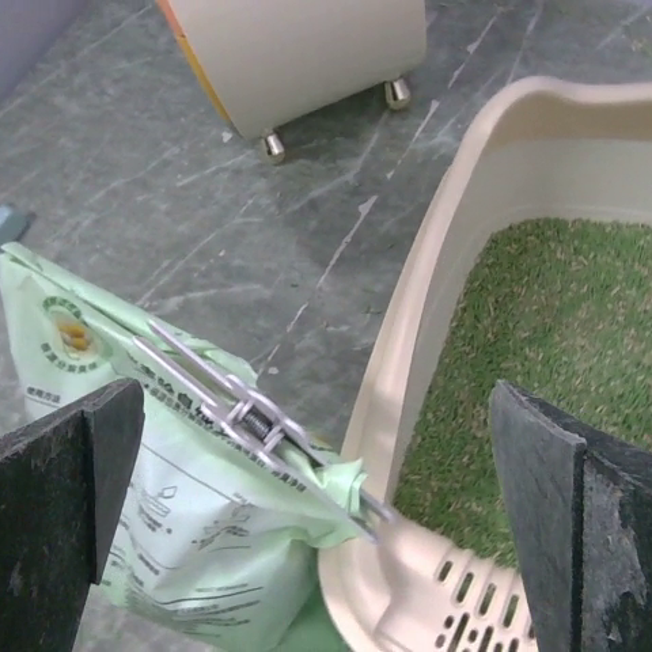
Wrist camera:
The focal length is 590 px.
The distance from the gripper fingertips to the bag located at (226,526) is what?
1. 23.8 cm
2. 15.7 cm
2
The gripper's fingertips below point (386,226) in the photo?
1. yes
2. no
1
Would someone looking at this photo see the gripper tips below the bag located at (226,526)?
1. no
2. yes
1
